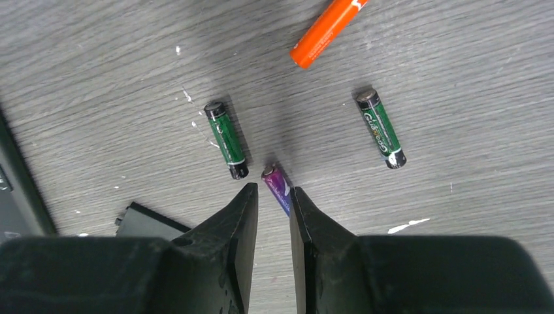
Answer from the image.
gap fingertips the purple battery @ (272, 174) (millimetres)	9
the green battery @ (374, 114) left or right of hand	right
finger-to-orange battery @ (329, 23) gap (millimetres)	83
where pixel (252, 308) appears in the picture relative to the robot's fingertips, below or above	below
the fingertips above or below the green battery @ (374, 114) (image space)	below
